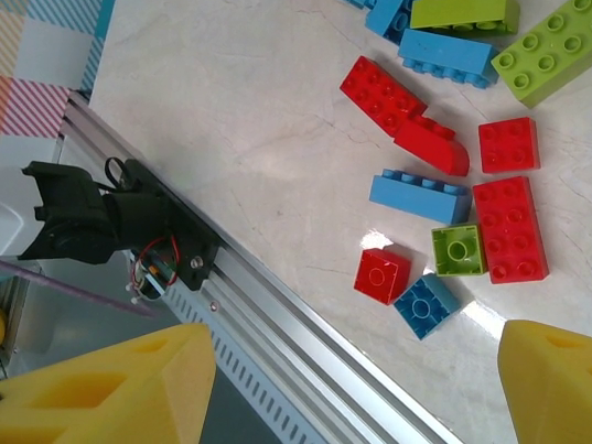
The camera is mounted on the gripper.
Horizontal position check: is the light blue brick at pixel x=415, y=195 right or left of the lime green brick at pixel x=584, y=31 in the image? Left.
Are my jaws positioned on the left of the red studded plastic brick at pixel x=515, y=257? Yep.
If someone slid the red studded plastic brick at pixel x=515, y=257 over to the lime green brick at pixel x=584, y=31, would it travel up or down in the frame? Up.
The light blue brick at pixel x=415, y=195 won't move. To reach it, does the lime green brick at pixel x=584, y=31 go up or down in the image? Down.
